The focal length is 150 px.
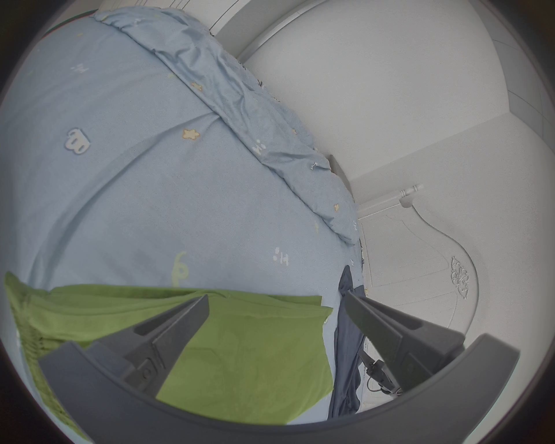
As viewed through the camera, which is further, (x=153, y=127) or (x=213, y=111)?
(x=213, y=111)

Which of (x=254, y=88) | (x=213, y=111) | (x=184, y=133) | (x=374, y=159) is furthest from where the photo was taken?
(x=374, y=159)

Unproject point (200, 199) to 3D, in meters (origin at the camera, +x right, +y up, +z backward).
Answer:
(-0.121, 0.035, -0.217)

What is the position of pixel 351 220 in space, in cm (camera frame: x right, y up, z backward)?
(36.2, 0.7, -68.3)

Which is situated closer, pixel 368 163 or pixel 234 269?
pixel 234 269

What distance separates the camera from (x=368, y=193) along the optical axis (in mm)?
1266

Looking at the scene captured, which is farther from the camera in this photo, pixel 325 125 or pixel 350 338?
pixel 325 125

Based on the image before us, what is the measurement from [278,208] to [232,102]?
0.30 metres

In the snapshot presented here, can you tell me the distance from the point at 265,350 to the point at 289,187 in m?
0.41

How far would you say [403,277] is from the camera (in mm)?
665

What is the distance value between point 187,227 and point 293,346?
28.2 cm

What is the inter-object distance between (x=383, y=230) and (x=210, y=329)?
1.12 metres

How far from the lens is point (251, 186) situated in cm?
32.0

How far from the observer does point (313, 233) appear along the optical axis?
18.66 inches

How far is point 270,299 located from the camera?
0.778 ft

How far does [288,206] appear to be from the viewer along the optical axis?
41.1 cm

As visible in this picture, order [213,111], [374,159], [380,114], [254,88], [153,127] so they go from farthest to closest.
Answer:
[374,159] > [380,114] > [254,88] > [213,111] > [153,127]

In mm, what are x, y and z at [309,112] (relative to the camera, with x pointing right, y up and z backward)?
(279, 950, -1108)

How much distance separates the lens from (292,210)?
418mm

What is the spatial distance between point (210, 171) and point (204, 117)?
14.9cm

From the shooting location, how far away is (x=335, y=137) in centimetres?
122.9

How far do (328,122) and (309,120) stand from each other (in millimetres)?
177

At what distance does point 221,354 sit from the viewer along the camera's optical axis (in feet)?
0.48
